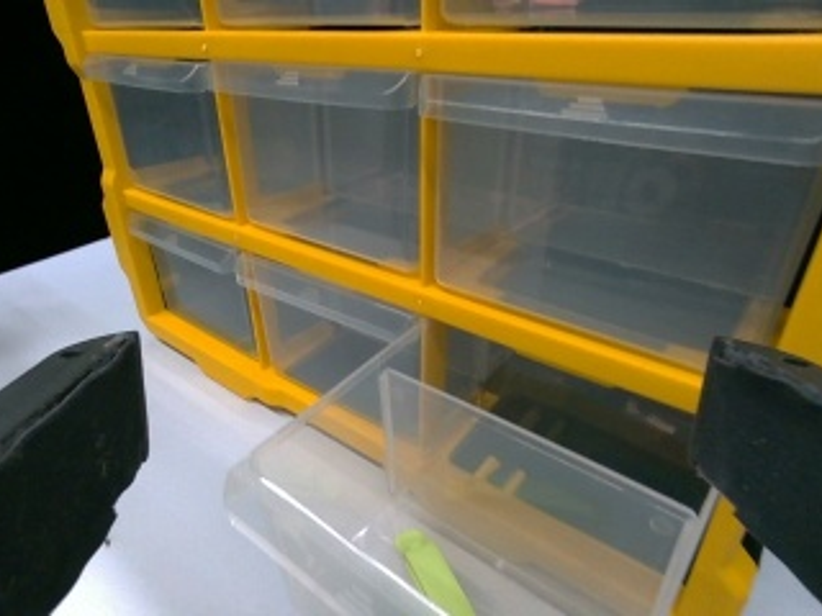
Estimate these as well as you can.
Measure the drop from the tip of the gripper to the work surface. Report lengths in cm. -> 16.6
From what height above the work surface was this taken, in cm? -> 22.9
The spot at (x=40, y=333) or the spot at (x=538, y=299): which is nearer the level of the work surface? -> spot at (x=40, y=333)
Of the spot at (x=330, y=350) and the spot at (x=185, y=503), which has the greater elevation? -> spot at (x=330, y=350)
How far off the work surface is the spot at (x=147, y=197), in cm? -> 11.9
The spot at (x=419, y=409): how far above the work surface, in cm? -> 8.5
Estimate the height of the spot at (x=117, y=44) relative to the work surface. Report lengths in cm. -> 20.8
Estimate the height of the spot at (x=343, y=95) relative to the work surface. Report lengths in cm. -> 19.3
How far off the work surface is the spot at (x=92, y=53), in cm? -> 20.4
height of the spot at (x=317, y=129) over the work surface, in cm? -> 17.5
